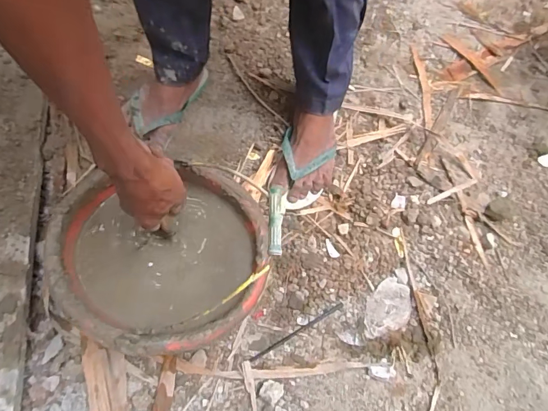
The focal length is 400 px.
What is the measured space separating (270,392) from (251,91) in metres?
0.604

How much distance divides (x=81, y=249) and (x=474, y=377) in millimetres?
677

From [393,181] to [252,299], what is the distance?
1.443 ft

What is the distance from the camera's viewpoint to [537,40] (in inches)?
38.45

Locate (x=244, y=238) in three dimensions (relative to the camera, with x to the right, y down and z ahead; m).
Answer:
(-0.043, 0.049, 0.591)

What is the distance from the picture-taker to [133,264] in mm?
584

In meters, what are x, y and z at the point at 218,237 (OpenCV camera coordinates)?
(-0.082, 0.048, 0.595)

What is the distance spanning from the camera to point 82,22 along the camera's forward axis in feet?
1.064

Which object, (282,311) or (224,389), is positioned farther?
(282,311)

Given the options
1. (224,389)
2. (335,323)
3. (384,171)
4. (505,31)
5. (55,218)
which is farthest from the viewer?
(505,31)

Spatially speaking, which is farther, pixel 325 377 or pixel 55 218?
pixel 325 377

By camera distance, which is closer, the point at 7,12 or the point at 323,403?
the point at 7,12

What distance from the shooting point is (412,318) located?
732 millimetres

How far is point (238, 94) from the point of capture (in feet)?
2.899

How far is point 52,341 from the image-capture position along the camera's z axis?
0.649 m

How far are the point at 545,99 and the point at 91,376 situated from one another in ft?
3.508

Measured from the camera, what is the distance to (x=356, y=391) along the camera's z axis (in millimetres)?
665

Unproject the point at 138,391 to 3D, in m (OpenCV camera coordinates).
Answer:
(-0.219, 0.300, 0.648)

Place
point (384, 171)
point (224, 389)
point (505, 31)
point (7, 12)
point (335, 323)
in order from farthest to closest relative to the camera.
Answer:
point (505, 31)
point (384, 171)
point (335, 323)
point (224, 389)
point (7, 12)

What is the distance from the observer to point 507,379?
0.695 meters

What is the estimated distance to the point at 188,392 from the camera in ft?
2.135

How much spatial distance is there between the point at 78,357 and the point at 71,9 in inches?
21.19

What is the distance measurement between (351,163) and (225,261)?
38.5 cm
